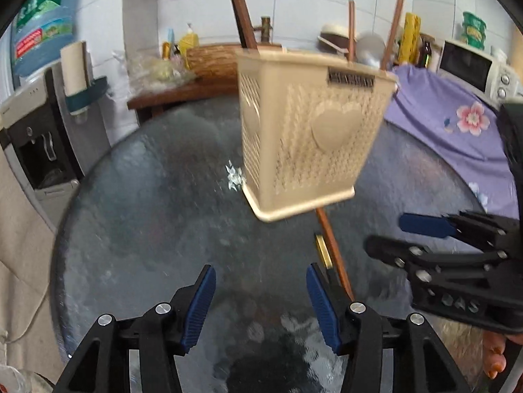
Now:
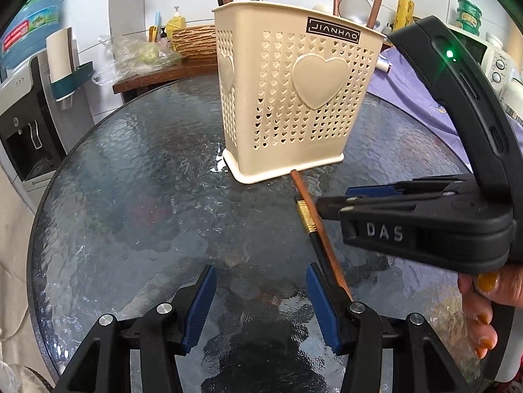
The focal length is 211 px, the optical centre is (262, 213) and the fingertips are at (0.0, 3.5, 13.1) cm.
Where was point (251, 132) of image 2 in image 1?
[272, 175]
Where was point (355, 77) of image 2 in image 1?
[368, 119]
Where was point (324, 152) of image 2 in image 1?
[336, 188]
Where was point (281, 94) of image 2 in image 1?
[300, 141]
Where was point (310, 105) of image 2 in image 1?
[325, 149]
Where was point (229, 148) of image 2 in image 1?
[249, 185]
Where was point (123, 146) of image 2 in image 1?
[142, 169]
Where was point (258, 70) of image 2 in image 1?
[281, 122]
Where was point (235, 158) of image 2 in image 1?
[255, 196]
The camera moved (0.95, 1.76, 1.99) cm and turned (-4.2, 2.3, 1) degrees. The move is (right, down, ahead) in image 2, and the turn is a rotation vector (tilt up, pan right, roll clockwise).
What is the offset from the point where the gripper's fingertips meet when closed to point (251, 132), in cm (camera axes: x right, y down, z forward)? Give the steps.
Match in image 1: (272, 175)
Lens distortion: too large to triangulate
Depth ≈ 15.6 cm
Right of the camera ≈ -0.9 cm
Down from the camera ≈ -6.3 cm
From the fingertips = (right, down, depth) - fingertips = (-0.9, -6.3, 15.6) - (0.0, 3.5, 13.1) = (-0.9, -9.8, 2.5) cm
If I closed now, would that point be between the fingertips? no
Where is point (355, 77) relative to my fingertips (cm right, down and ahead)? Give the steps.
Match in image 1: (368, 119)
Lens distortion: too large to triangulate
Depth ≈ 14.3 cm
Right of the camera ≈ 8.1 cm
Down from the camera ≈ -11.8 cm
From the fingertips = (right, down, depth) - fingertips = (8.1, -11.8, 14.3) - (0.0, 3.5, 13.1) = (8.1, -15.3, 1.2) cm
If I closed now, would that point be between the fingertips? no
